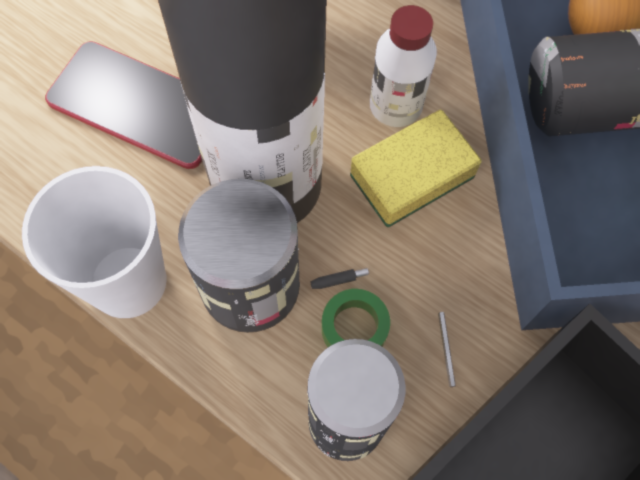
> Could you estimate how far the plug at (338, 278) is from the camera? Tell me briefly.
It's roughly 22.0 in from the lens.
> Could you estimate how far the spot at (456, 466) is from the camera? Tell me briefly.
It's roughly 20.3 in from the lens.
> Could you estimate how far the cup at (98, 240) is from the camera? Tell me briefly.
It's roughly 21.6 in from the lens.
